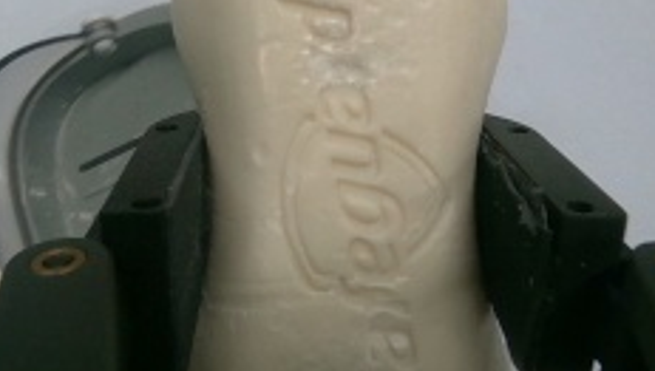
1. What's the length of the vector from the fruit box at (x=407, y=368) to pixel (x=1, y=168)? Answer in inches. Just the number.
not in view
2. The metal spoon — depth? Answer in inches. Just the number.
not in view
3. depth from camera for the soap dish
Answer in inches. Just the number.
6.7
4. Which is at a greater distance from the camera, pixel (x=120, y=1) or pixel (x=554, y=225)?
pixel (x=120, y=1)
